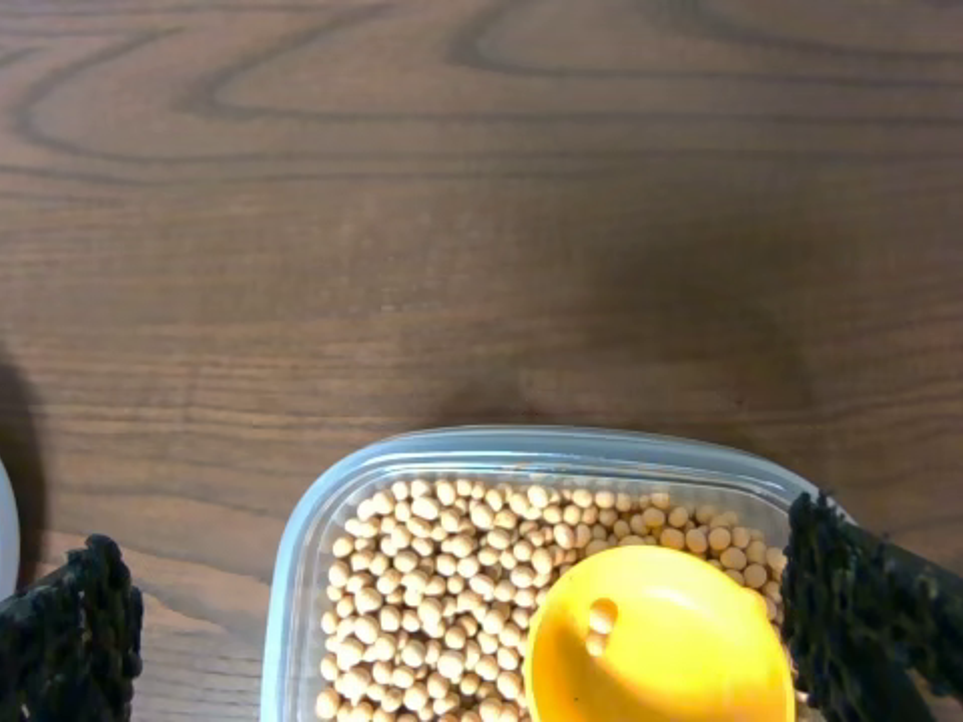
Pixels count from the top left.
Which way should I jog the tool to line it up with the yellow scoop at (689, 662), left or right?
right

how far do the fingers have to go forward to get to the container at (630, 462)
In cm, please.
Roughly 8 centimetres.

Compute the distance along the gripper's forward axis from the finger tips to the yellow scoop at (689, 662). In cm, please.
The yellow scoop at (689, 662) is 5 centimetres ahead.

